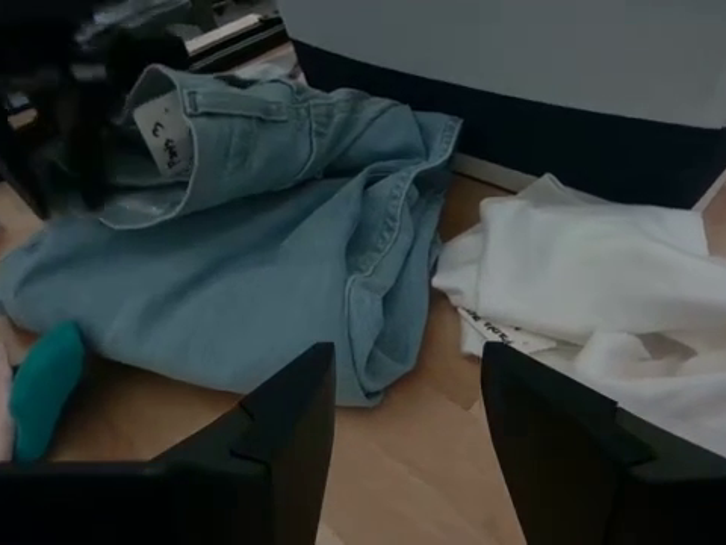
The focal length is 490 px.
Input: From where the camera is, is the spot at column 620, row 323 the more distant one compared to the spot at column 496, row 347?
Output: Yes
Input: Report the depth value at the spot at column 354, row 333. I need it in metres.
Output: 0.25
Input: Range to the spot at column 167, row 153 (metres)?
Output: 0.29
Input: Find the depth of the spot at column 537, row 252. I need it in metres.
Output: 0.29
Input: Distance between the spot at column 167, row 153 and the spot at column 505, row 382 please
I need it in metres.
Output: 0.26
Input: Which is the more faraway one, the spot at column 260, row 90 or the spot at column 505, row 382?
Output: spot at column 260, row 90
